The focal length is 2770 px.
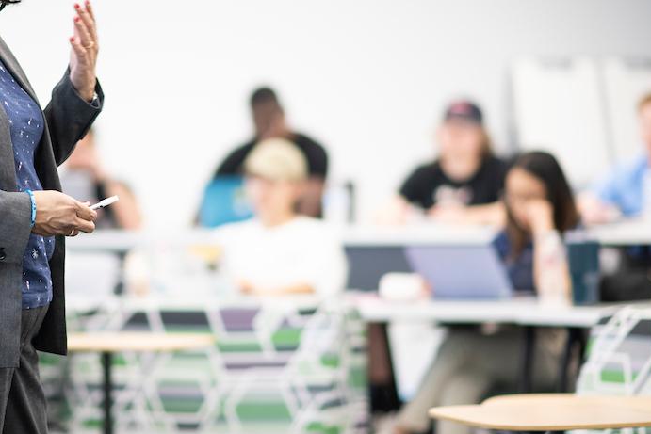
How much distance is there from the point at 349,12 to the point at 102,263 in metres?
8.35

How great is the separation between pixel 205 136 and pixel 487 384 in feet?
29.0

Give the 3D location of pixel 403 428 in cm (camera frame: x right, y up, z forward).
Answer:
(23, -63, 818)

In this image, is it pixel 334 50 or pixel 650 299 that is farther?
pixel 334 50

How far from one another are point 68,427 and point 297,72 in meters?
10.1

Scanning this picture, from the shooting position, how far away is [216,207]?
12928 mm

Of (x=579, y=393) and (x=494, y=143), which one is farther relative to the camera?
(x=494, y=143)

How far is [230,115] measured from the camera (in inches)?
660

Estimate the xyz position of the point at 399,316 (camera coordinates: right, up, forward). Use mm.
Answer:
(200, -269, 7454)

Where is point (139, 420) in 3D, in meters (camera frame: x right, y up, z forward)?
(-0.47, -0.52, 7.00)

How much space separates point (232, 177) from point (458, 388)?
504 cm

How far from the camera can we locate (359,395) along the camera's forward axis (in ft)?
23.5

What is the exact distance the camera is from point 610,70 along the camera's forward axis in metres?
17.7

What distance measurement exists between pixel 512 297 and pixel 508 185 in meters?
0.35

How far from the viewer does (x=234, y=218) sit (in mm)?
12775

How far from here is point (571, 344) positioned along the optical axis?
738cm

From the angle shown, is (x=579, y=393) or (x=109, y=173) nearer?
(x=579, y=393)

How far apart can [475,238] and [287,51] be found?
21.6ft

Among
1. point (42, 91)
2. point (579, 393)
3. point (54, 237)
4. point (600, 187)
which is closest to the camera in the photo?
point (54, 237)

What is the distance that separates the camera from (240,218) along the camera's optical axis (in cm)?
1275

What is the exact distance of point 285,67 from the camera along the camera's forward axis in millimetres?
17034

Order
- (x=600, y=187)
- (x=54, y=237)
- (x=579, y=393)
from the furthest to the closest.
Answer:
(x=600, y=187) → (x=579, y=393) → (x=54, y=237)

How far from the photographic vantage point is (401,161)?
17.4 meters
